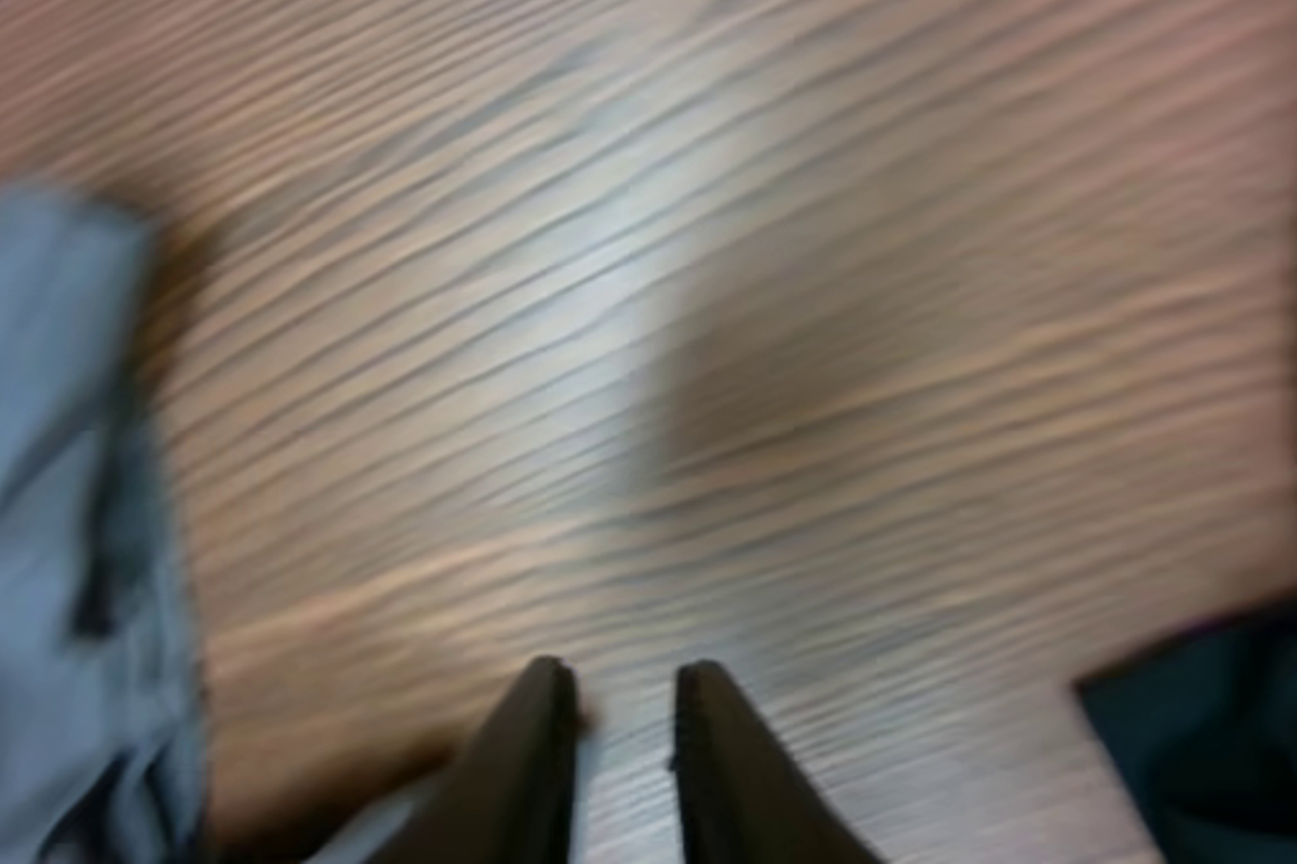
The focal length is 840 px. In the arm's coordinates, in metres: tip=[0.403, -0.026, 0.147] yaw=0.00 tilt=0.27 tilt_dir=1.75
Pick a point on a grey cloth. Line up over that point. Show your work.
Grey cloth: pixel (1, 695)
Where the gripper would land: (650, 432)
Gap right in the picture: about -0.220 m
Gap up in the picture: about -0.095 m
Picture right, in the arm's axes = (cos(yaw), sin(yaw)) = (cos(0.00), sin(0.00)) = (1.000, 0.000)
Picture up, in the arm's axes = (-sin(yaw), cos(yaw)) = (0.000, 1.000)
Move = gap right * picture right + gap up * picture up = -0.220 * (1.000, 0.000) + (-0.095) * (0.000, 1.000) = (-0.220, -0.095) m
New position = tip + move = (0.403, -0.026) + (-0.220, -0.095) = (0.183, -0.121) m
Length of the move = sqrt((-0.220)^2 + (-0.095)^2) = 0.240 m
Lined up to begin with (within 0.02 m)? 0.240 >= 0.02, so no
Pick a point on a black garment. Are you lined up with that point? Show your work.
Black garment: pixel (1275, 726)
Where the gripper would land: (650, 432)
Gap right in the picture: about 0.170 m
Gap up in the picture: about -0.074 m
Picture right, in the arm's axes = (cos(yaw), sin(yaw)) = (cos(0.00), sin(0.00)) = (1.000, 0.000)
Picture up, in the arm's axes = (-sin(yaw), cos(yaw)) = (0.000, 1.000)
Move = gap right * picture right + gap up * picture up = 0.170 * (1.000, 0.000) + (-0.074) * (0.000, 1.000) = (0.170, -0.074) m
New position = tip + move = (0.403, -0.026) + (0.170, -0.074) = (0.573, -0.100) m
Length of the move = sqrt(0.170^2 + (-0.074)^2) = 0.185 m
Lined up (within 0.02 m)? 0.185 >= 0.02, so no
